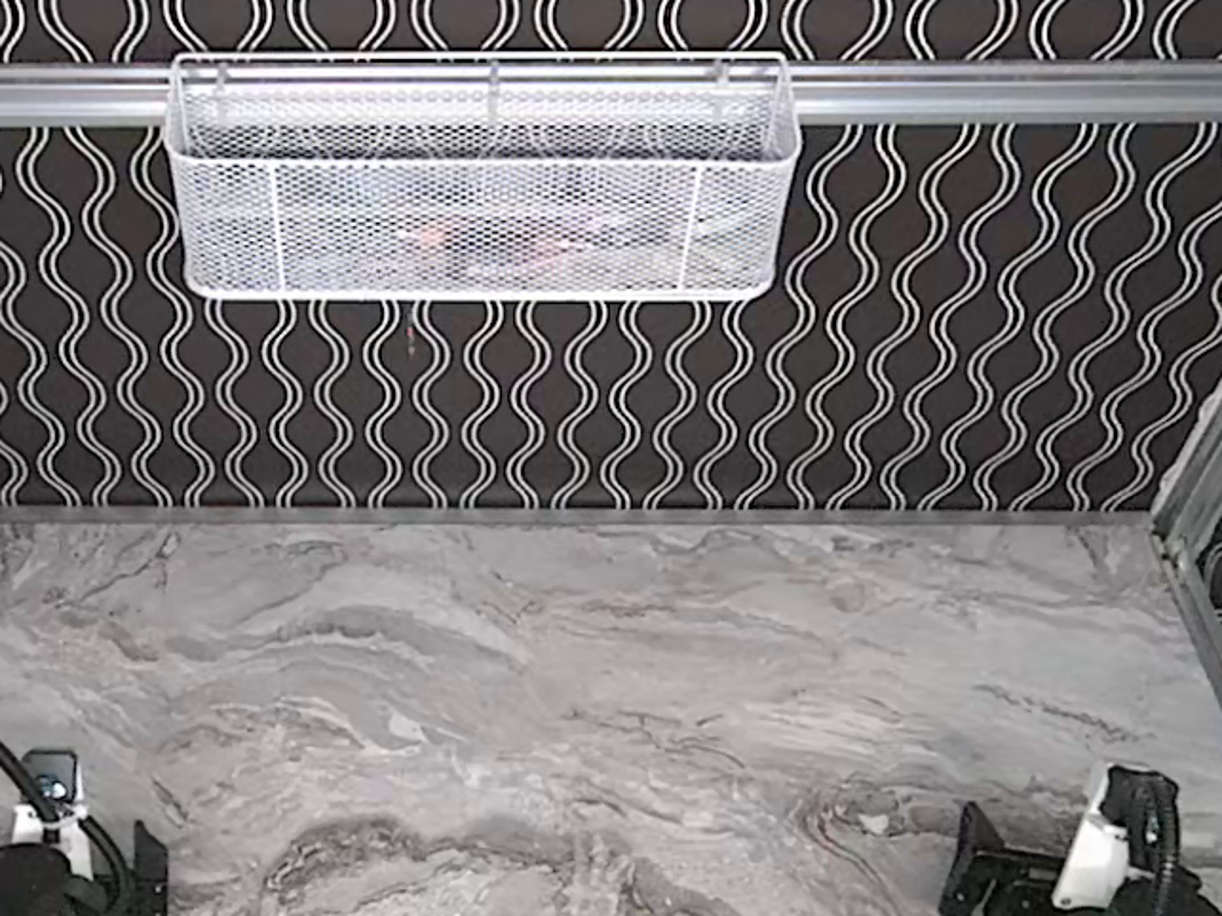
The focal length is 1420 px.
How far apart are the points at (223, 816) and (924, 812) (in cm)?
51.5
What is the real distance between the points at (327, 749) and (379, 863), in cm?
10.5
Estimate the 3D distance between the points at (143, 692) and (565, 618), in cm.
34.3
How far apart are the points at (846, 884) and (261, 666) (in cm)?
47.1
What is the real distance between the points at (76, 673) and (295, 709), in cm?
17.8
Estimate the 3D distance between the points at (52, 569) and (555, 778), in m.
0.46
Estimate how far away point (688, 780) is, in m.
1.06
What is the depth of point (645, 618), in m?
1.16
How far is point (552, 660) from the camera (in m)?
1.13
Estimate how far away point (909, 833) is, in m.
1.03
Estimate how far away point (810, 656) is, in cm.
113.2
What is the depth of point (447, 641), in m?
1.14
